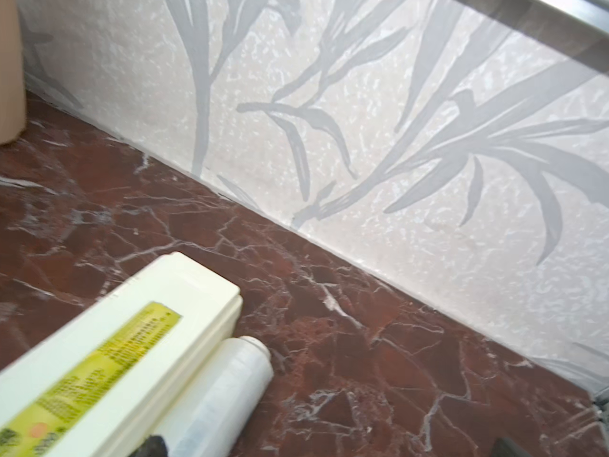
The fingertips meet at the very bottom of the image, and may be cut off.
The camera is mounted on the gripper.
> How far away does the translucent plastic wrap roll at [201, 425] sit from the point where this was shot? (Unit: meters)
0.257
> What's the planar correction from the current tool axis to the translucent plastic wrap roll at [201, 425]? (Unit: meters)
0.105 to the left, 0.132 down
